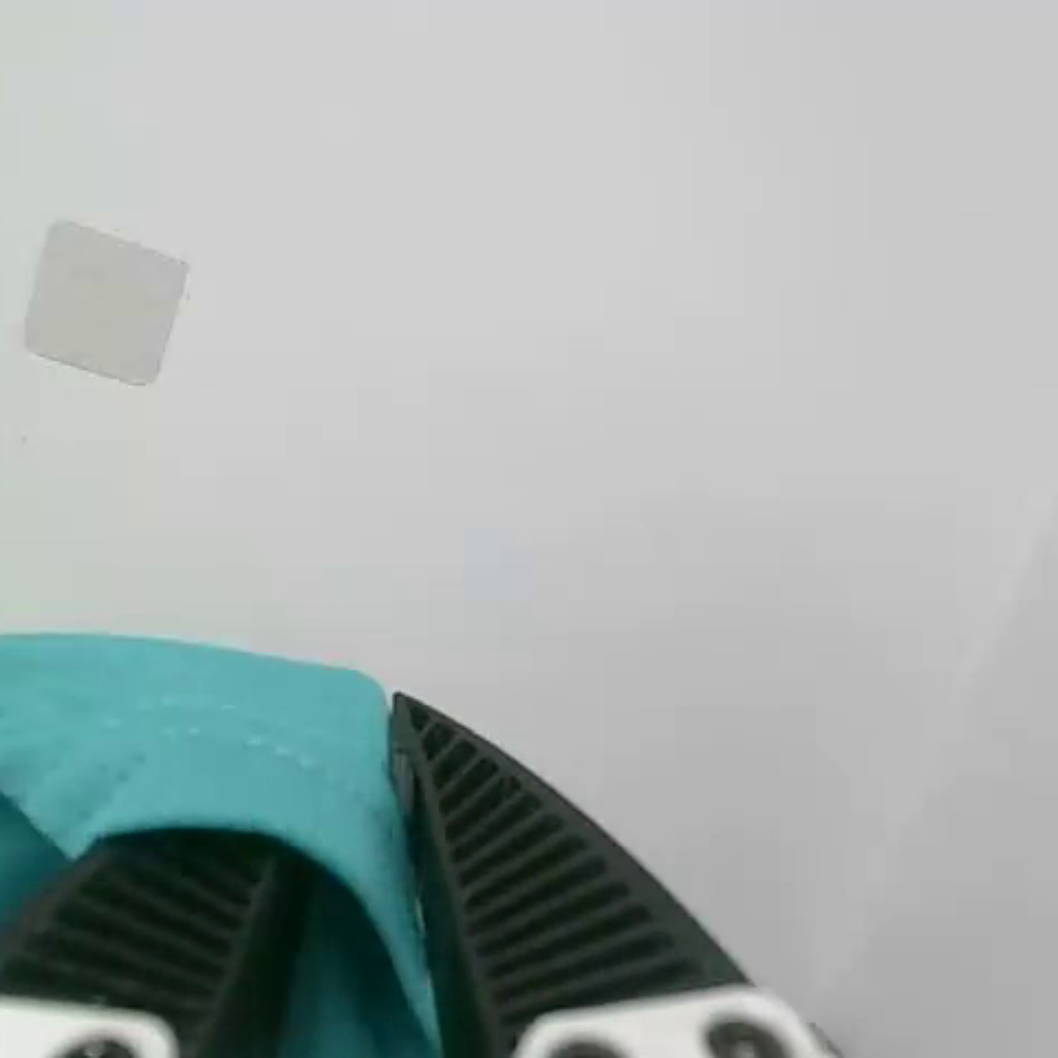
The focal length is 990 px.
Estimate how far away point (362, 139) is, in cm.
43.5
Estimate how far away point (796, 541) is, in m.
0.544
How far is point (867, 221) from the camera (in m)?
0.493
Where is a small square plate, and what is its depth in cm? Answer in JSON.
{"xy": [106, 300], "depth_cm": 42.8}
